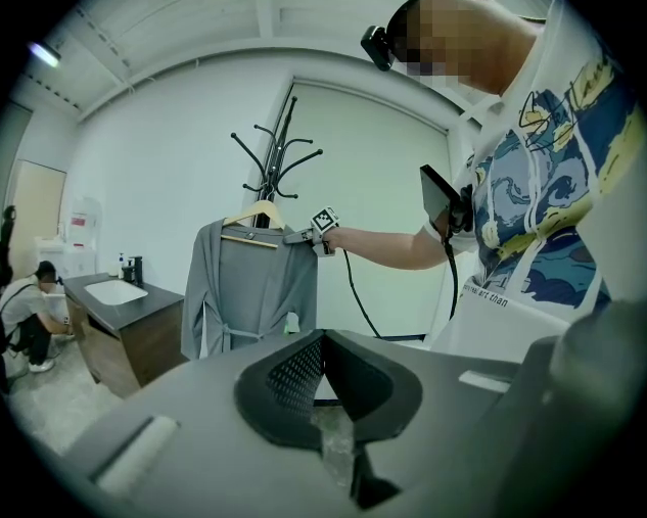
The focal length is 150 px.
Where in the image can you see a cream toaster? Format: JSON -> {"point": null}
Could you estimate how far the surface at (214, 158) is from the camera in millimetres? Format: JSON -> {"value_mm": 727}
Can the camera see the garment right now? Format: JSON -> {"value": true}
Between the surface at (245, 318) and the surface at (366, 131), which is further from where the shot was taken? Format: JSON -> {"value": "surface at (366, 131)"}
